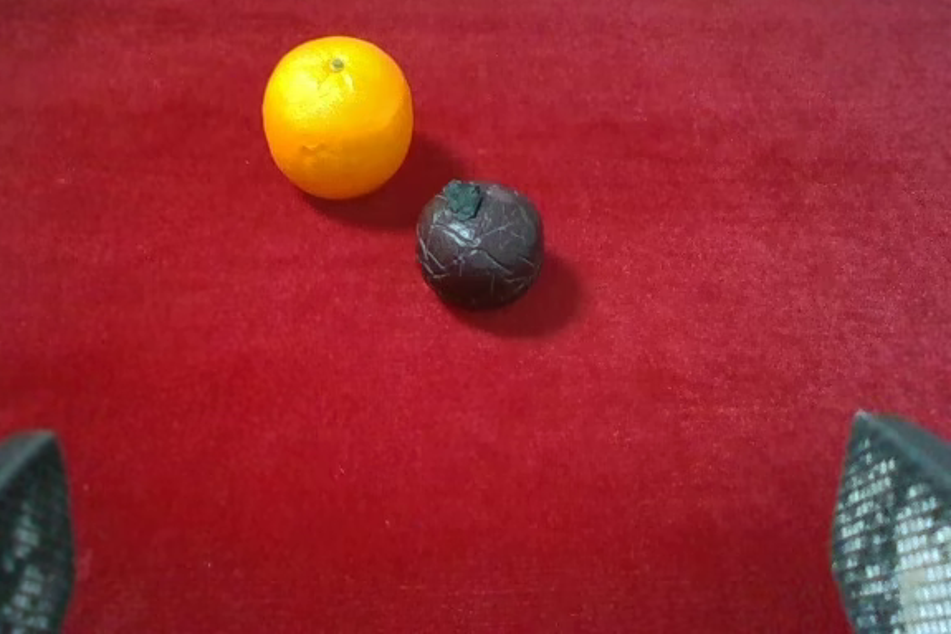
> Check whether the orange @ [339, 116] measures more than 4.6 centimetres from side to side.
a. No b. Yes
b. Yes
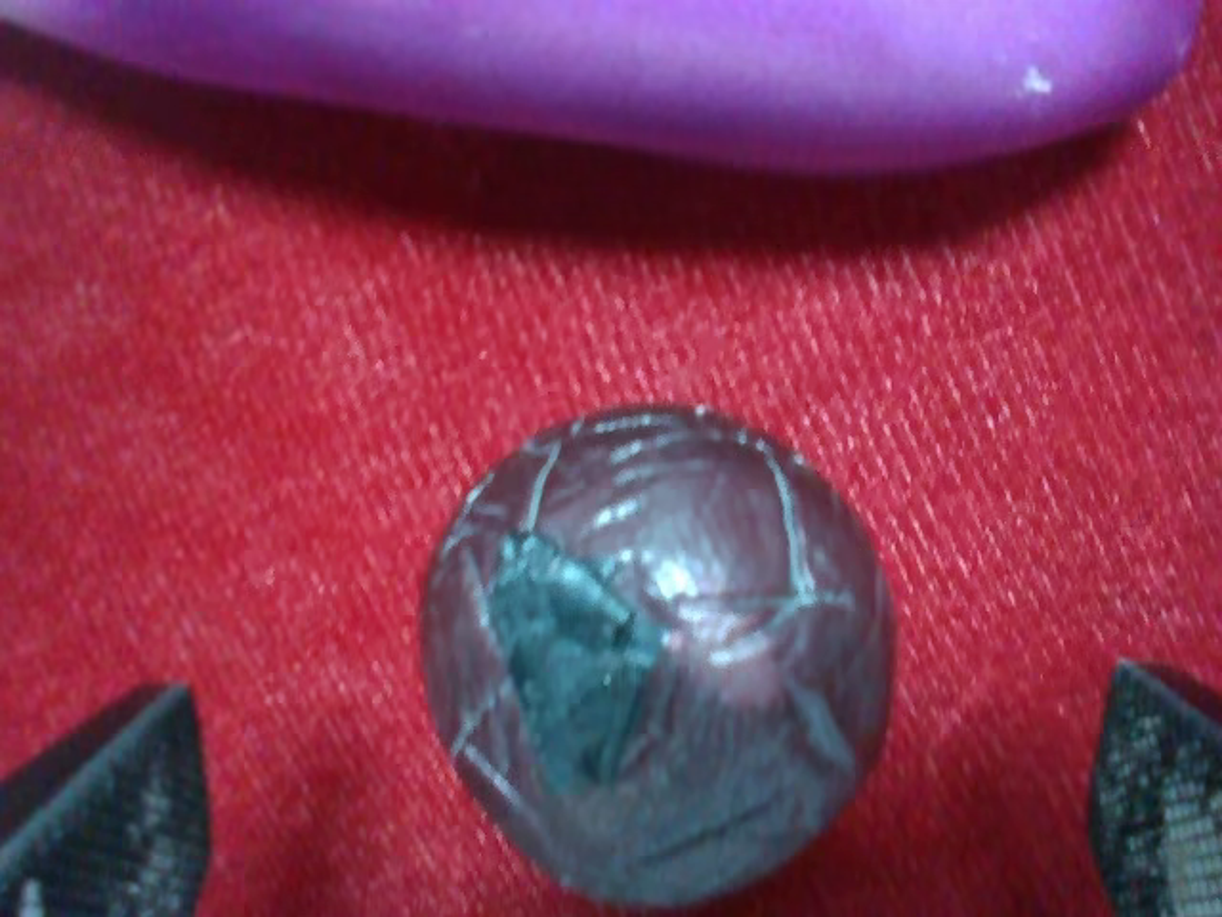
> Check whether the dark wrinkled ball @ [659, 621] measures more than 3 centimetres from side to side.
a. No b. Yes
b. Yes
